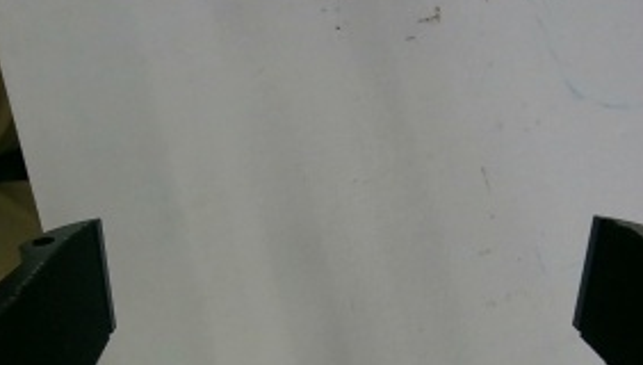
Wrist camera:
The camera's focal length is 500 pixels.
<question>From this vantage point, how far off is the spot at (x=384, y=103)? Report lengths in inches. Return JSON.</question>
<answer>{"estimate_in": 10.9}</answer>
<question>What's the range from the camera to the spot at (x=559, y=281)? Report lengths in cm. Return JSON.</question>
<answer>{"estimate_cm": 26.7}</answer>
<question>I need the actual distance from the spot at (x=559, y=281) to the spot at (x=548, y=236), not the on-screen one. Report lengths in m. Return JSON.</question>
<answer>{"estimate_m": 0.025}</answer>
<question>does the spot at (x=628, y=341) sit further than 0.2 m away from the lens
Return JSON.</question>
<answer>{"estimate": false}</answer>
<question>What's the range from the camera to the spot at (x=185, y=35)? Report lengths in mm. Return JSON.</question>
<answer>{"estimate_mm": 275}</answer>
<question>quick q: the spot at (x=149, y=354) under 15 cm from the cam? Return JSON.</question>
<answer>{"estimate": false}</answer>
